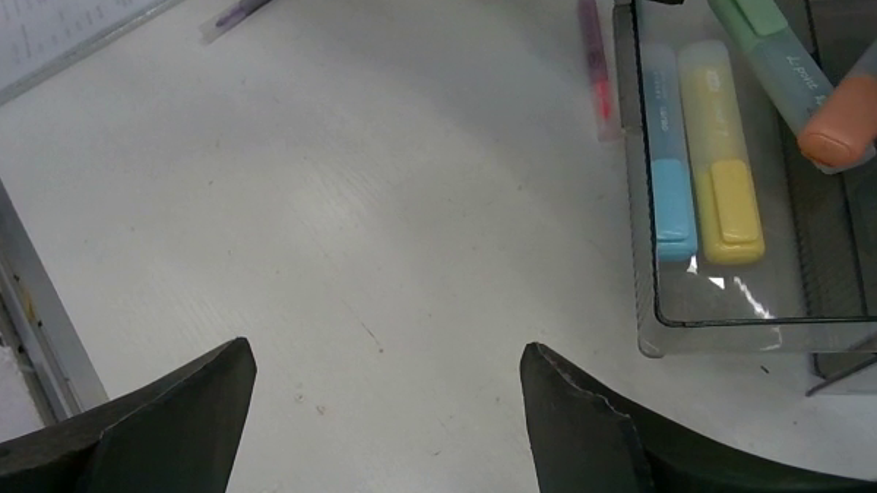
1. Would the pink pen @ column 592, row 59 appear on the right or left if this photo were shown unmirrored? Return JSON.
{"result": "right"}
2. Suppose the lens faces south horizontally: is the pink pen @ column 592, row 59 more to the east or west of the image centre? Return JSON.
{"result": "west"}
